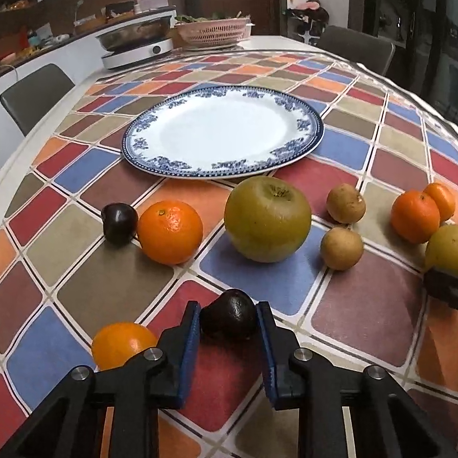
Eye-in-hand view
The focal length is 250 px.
[request] If you nudge a selection box from the dark fruit at [229, 313] to the dark plum on this image using arrow keys, do you press right or left?
A. right
B. left
[reply] B
[request] Approaching the dark fruit at [229, 313] to sweep it over to the dark plum: come at it from the left or right, in camera terms?
A. right
B. left
[reply] A
